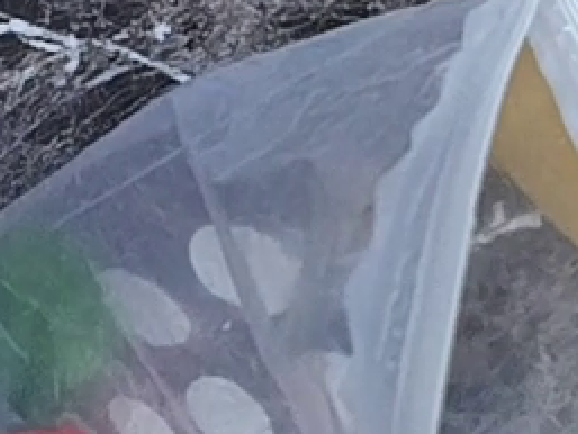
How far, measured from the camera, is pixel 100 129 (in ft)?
1.030

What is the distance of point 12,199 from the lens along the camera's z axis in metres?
0.304

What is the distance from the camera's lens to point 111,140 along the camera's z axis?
1.014 feet

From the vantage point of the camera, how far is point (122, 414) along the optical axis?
251mm

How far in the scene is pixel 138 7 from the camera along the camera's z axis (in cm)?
33.4

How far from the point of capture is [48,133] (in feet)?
1.027

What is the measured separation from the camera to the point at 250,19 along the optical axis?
1.112 feet

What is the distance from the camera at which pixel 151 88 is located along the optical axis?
323 mm
